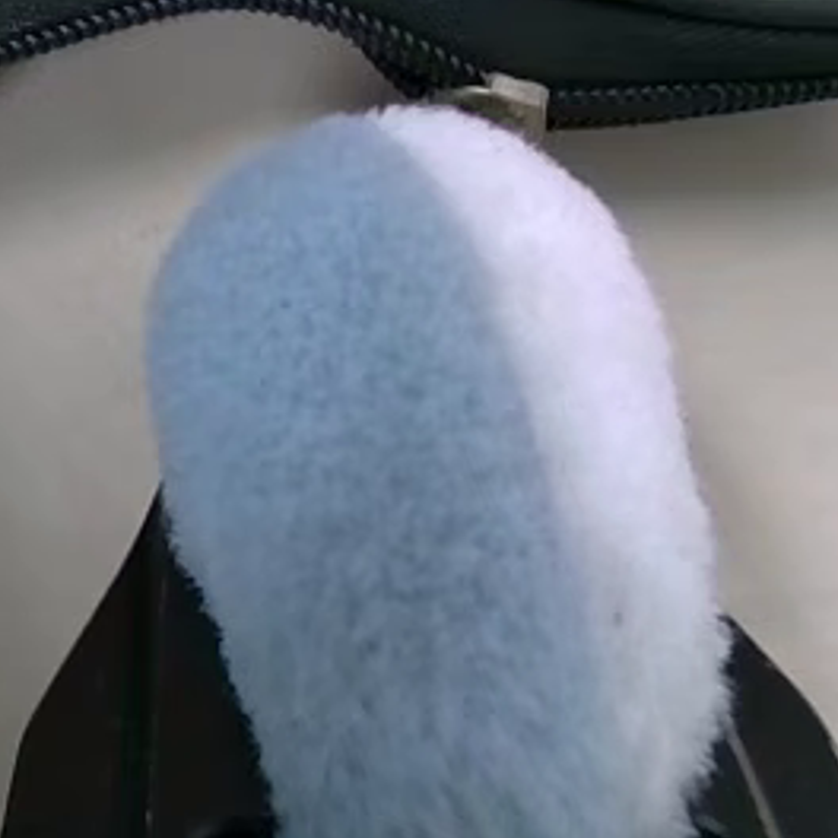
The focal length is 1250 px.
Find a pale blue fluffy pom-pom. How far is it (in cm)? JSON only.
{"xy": [449, 611], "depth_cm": 6.0}
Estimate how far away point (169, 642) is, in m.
0.066
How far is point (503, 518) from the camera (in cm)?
6.1
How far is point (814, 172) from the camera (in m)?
0.126
